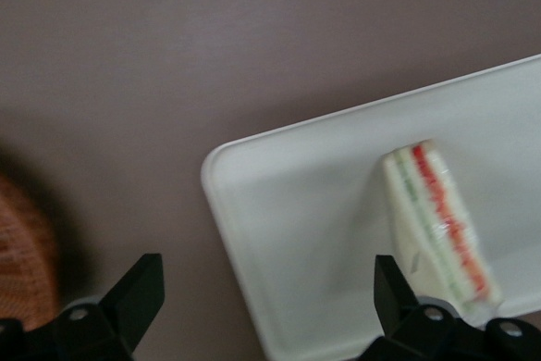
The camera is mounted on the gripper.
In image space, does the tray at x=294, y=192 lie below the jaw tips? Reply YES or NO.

NO

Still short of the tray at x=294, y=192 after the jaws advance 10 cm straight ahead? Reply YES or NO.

YES

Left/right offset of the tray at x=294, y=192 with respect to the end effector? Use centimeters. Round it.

right: 1

